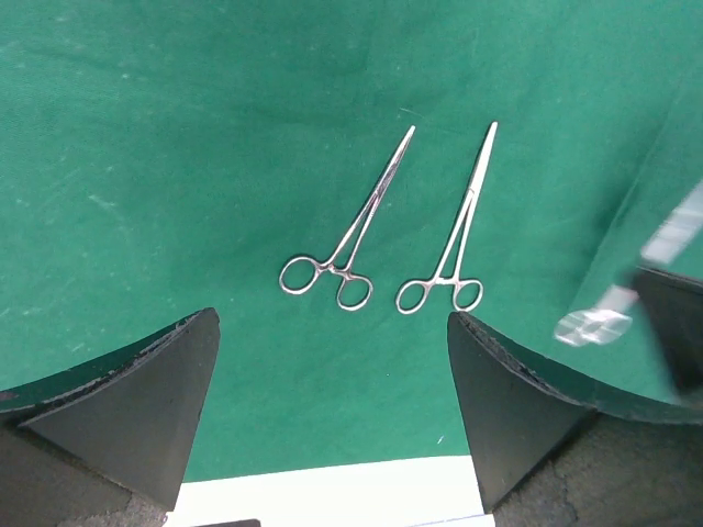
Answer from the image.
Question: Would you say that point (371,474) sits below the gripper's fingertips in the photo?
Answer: yes

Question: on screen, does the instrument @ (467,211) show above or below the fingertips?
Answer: above

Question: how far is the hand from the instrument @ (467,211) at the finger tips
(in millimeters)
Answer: 170 mm

